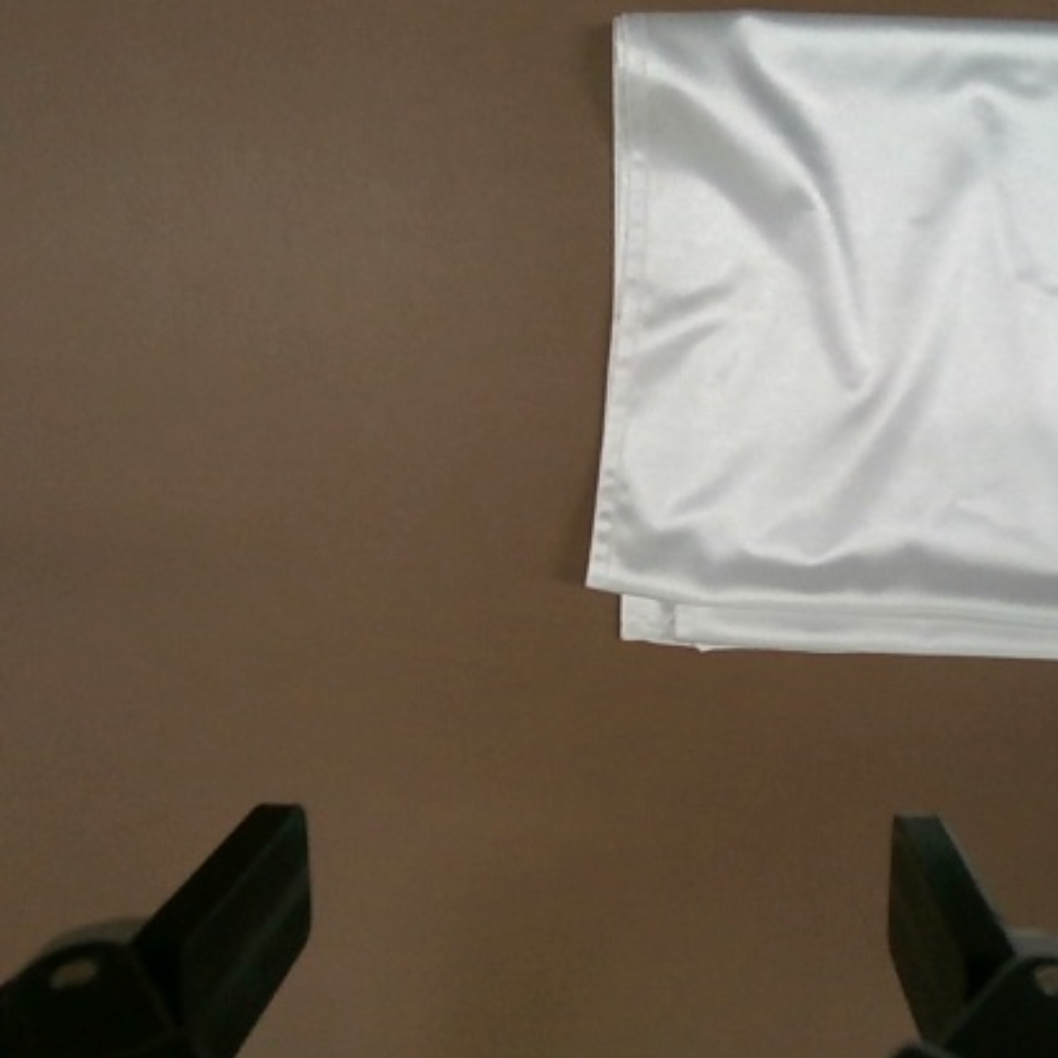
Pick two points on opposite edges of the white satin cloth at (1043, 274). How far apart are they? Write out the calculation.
True span ≈ 35.2 cm
Endpoints: (1031, 657), (1051, 27)
Apparent span = √((1051 − 1031)² + (657 − 27)²) = 630 px
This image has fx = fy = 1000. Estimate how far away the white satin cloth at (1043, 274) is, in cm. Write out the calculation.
Depth = focal length × true span ÷ apparent span = 1000 × 35.2 ÷ 630 = 55.9 cm
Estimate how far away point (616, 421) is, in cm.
56.5
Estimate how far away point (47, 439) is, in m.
0.57
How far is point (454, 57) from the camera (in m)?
0.54
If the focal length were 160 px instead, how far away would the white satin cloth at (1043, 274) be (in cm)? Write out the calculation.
Depth = focal length × true span ÷ apparent span = 160 × 35.2 ÷ 630 = 8.9 cm
